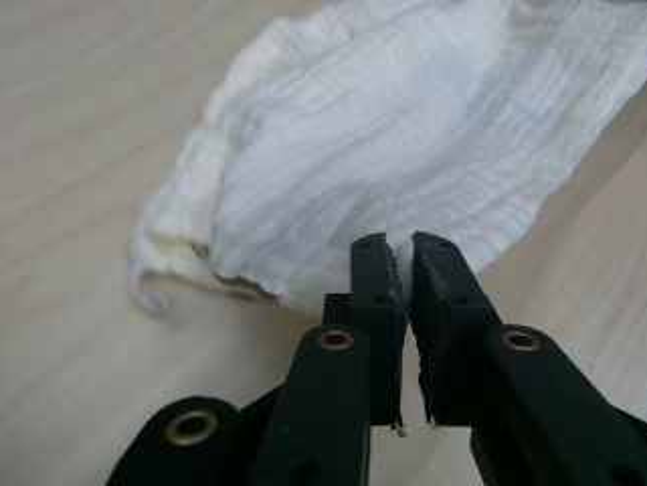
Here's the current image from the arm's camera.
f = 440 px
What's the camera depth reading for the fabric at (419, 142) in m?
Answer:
about 0.212 m
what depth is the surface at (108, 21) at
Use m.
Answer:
about 0.275 m
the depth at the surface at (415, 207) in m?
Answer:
about 0.177 m
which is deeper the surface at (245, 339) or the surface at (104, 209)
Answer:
the surface at (104, 209)
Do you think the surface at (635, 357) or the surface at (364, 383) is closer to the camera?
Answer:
the surface at (364, 383)
